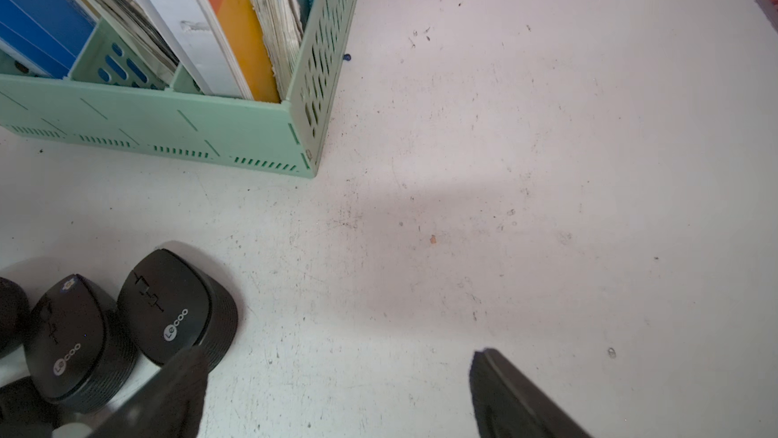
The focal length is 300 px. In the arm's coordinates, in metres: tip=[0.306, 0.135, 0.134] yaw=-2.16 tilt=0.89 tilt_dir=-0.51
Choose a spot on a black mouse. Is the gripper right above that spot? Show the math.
Black mouse: pixel (176, 307)
Going straight down, the gripper lands at: (361, 353)
Gap right in the picture: about -0.125 m
Gap up in the picture: about 0.026 m
Picture right, in the arm's axes = (cos(yaw), sin(yaw)) = (cos(-2.16), sin(-2.16)) = (-0.556, -0.831)
Picture up, in the arm's axes = (-sin(yaw), cos(yaw)) = (0.831, -0.556)
Move = gap right * picture right + gap up * picture up = -0.125 * (-0.556, -0.831) + 0.026 * (0.831, -0.556) = (0.091, 0.089) m
New position = tip + move = (0.306, 0.135) + (0.091, 0.089) = (0.397, 0.224) m
Length of the move = sqrt(0.091^2 + 0.089^2) = 0.127 m
Lined up (within 0.02 m)? 0.127 >= 0.02, so no
